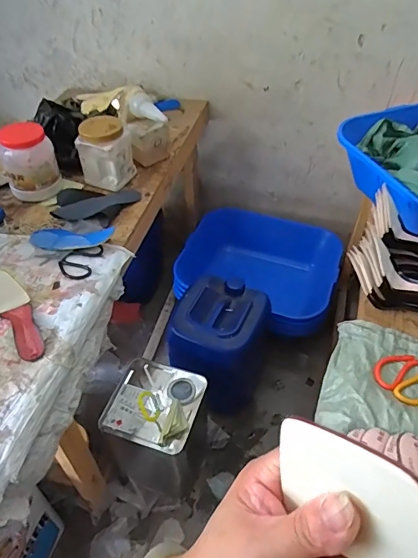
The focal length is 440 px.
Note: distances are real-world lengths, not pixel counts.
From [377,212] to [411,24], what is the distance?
2.784 ft

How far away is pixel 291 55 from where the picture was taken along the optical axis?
1545 millimetres

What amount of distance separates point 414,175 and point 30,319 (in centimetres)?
93.8

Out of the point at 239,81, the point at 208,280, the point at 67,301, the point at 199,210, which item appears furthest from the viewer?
the point at 199,210

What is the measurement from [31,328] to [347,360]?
2.196 feet

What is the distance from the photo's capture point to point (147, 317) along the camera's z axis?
194.9cm

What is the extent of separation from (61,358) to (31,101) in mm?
1546

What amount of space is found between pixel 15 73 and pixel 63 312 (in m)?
1.515

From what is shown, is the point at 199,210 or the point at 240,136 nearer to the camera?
the point at 240,136

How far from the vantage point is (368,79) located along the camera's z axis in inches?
61.21

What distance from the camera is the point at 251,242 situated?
2038 millimetres

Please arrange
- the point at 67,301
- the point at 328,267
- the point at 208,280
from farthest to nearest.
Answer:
1. the point at 328,267
2. the point at 208,280
3. the point at 67,301

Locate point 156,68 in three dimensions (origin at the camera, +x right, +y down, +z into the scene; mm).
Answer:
(-207, -839, 1755)

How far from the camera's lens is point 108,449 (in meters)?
1.343

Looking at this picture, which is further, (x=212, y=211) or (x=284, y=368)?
(x=212, y=211)

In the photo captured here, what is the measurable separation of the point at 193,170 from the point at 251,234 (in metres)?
0.428

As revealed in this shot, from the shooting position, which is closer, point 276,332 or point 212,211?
point 276,332

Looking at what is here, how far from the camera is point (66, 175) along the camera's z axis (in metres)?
1.398

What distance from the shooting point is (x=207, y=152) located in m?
1.904

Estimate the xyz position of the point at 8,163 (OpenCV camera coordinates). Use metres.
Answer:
(-0.558, -0.319, 1.223)

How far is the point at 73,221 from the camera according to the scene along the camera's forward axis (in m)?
1.215

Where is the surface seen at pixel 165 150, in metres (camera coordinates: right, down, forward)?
(-0.143, -0.420, 1.443)

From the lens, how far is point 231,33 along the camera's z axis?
62.03 inches
